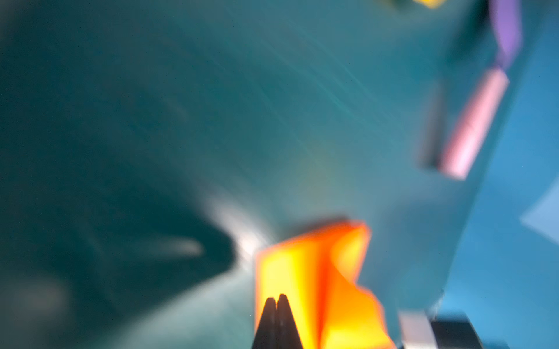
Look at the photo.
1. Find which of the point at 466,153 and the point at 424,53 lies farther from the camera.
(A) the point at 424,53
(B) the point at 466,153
(B) the point at 466,153
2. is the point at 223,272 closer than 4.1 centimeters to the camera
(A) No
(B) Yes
(A) No
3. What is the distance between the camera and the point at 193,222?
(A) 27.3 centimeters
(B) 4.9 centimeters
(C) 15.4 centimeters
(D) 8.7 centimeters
(D) 8.7 centimeters
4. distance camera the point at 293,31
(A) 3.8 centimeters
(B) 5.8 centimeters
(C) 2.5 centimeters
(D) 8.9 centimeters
(D) 8.9 centimeters
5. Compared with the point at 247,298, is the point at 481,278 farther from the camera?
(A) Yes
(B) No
(A) Yes
